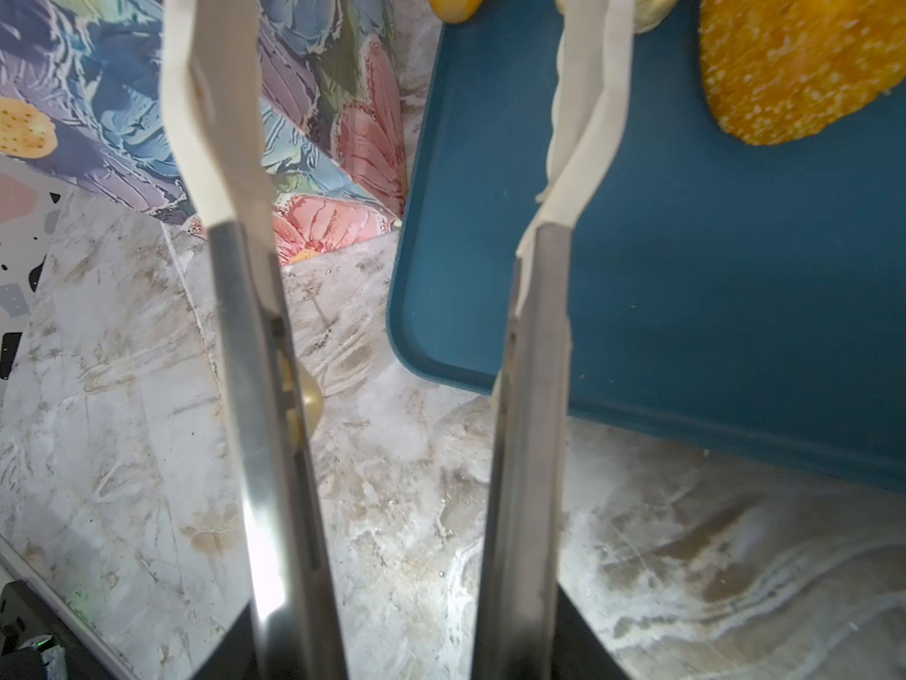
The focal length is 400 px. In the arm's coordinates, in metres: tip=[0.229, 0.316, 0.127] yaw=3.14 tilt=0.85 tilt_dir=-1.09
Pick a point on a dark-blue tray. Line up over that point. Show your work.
Dark-blue tray: pixel (709, 281)
Where the gripper would land: (513, 492)
Gap right in the image ≈ 0.089 m
Gap up in the image ≈ 0.083 m
Image right, in the arm's axes = (cos(yaw), sin(yaw)) = (cos(3.14), sin(3.14)) = (-1.000, 0.002)
Image up, in the arm's axes = (-sin(yaw), cos(yaw)) = (-0.002, -1.000)
Move = gap right × image right + gap up × image up = 0.089 × (-1.000, 0.002) + 0.083 × (-0.002, -1.000) = (-0.089, -0.083) m
Goal = tip + move = (0.229, 0.316) + (-0.089, -0.083) = (0.140, 0.233) m
Length of the move = √((-0.089)² + (-0.083)²) = 0.122 m
Already lined up (within 0.02 m)? 0.122 ≥ 0.02, so no
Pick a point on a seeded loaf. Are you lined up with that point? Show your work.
Seeded loaf: pixel (805, 55)
Where the gripper would land: (513, 492)
Gap right in the image ≈ 0.122 m
Gap up in the image ≈ 0.145 m
Image right, in the arm's axes = (cos(yaw), sin(yaw)) = (cos(3.14), sin(3.14)) = (-1.000, 0.002)
Image up, in the arm's axes = (-sin(yaw), cos(yaw)) = (-0.002, -1.000)
Move = gap right × image right + gap up × image up = 0.122 × (-1.000, 0.002) + 0.145 × (-0.002, -1.000) = (-0.122, -0.145) m
Goal = tip + move = (0.229, 0.316) + (-0.122, -0.145) = (0.107, 0.171) m
Length of the move = √((-0.122)² + (-0.145)²) = 0.189 m
Lined up (within 0.02 m)? 0.189 ≥ 0.02, so no
